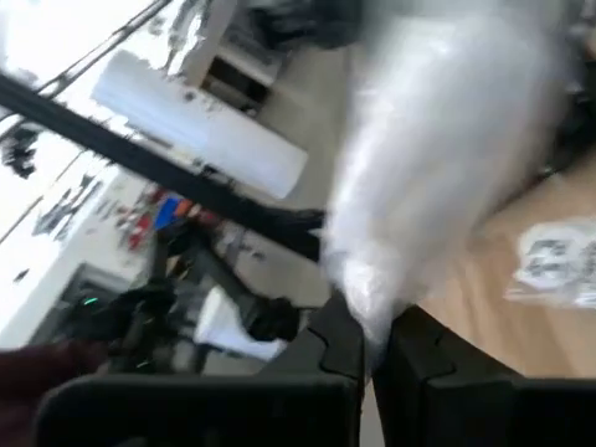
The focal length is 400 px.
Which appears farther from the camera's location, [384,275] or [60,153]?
[60,153]

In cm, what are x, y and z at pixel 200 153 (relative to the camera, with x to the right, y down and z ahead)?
(-93.5, -68.1, 398.6)

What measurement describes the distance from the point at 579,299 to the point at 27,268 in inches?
201.23

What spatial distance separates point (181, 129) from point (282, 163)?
1027 millimetres

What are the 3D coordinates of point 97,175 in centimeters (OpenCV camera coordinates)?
(-231.7, -55.5, 483.6)

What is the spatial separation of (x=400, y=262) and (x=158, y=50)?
15.844 feet

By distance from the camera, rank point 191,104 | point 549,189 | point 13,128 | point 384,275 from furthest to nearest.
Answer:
point 191,104 > point 13,128 > point 549,189 > point 384,275

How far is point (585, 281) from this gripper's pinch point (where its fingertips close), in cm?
36.7

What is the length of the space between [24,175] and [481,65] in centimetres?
518.5

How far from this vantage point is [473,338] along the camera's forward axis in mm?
477

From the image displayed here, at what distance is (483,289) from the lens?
496 mm

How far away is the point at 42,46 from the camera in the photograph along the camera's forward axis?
3.38 meters

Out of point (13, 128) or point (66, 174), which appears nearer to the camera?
point (13, 128)

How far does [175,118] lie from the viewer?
12.398 feet

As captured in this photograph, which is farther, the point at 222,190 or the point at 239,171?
the point at 239,171

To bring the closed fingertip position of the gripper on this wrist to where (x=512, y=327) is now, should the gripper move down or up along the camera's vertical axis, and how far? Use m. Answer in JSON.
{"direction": "down", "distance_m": 0.098}

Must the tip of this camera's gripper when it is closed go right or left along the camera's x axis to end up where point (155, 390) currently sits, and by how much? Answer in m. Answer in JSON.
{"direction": "left", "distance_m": 0.031}

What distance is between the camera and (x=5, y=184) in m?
4.26

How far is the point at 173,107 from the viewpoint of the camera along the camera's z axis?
3.76m

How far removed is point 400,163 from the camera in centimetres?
9.3

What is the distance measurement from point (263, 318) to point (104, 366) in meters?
0.30

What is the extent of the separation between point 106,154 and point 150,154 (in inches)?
2.09

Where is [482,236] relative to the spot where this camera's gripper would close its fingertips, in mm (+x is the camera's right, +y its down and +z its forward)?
(238, -1, 433)

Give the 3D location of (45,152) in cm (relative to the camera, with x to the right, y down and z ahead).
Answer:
(-269.3, -76.4, 448.4)

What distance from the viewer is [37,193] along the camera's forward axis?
175.68 inches

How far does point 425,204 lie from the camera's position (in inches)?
3.68

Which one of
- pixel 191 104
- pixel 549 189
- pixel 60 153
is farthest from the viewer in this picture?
pixel 60 153
